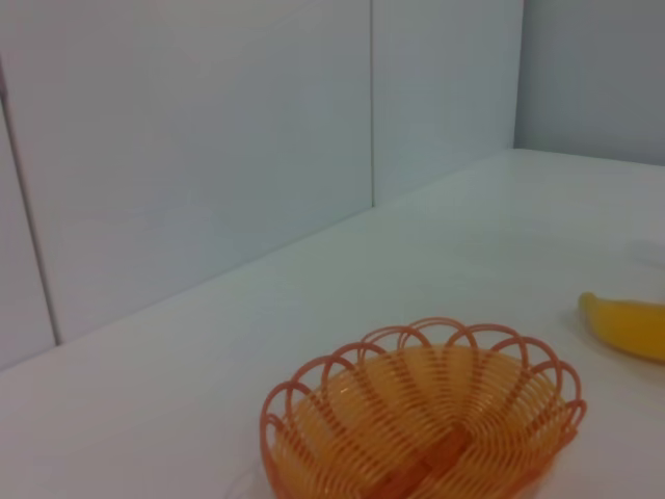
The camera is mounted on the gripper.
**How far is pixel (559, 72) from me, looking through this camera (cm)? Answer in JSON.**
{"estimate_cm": 90.7}

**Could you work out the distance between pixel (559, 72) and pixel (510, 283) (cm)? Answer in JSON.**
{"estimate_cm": 49.4}

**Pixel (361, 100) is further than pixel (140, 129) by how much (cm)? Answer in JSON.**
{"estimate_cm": 19.0}

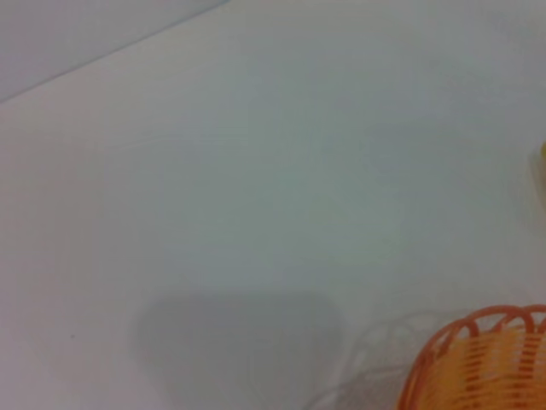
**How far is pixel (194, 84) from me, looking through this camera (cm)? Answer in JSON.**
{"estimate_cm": 39.4}

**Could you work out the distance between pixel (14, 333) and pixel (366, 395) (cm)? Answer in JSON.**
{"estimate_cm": 17.6}

